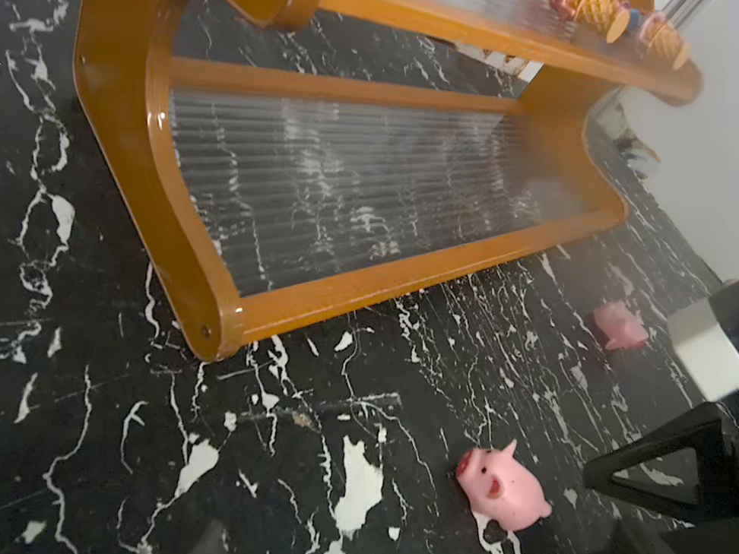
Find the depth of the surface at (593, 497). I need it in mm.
It's about 318 mm away.
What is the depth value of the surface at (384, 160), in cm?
Depth: 41.2 cm.
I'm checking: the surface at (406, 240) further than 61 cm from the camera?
No.
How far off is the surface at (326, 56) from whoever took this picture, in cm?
Looks like 47.2 cm.
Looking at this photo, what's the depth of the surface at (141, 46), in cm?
The surface at (141, 46) sits about 23.3 cm away.
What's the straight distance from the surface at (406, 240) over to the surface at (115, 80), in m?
Approximately 0.198 m.
